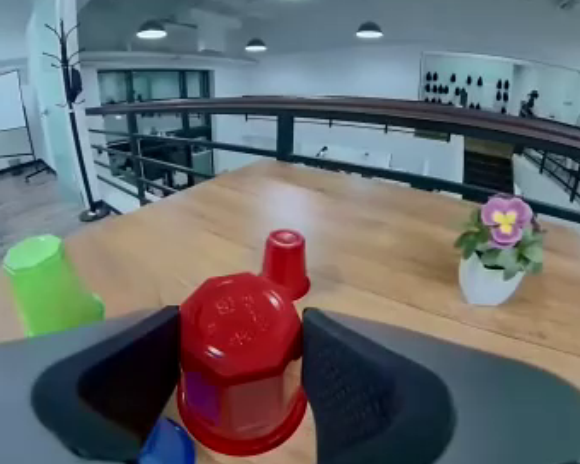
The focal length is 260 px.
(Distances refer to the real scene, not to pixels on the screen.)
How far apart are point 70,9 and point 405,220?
2736 millimetres

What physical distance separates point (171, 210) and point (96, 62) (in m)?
5.215

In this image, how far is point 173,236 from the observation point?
0.442 m

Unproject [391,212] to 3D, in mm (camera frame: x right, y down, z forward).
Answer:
(225, -39, 568)

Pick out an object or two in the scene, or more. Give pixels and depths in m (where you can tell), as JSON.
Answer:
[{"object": "flower", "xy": [493, 251]}, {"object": "large red cup", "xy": [237, 362], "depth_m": 0.084}, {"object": "blue cup", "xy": [157, 459]}, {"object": "green cup", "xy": [50, 285], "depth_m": 0.137}, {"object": "railing", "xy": [379, 125]}, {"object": "small red cup", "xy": [287, 266], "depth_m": 0.320}]

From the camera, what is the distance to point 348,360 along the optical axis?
2.90 inches

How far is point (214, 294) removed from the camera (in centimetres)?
9.6

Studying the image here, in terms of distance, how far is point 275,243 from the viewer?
31.5cm

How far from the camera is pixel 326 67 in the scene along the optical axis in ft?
16.841

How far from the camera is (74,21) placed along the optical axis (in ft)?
3.990

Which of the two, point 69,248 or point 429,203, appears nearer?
point 69,248

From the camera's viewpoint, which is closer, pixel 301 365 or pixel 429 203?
pixel 301 365

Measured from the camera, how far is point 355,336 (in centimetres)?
7.7

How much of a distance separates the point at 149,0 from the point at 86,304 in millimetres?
5696

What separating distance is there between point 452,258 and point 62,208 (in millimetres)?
3050

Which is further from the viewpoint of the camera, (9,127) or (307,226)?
(9,127)

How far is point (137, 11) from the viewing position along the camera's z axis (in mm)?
3132

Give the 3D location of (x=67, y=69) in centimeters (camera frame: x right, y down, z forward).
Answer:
(-171.3, -123.2, 129.7)
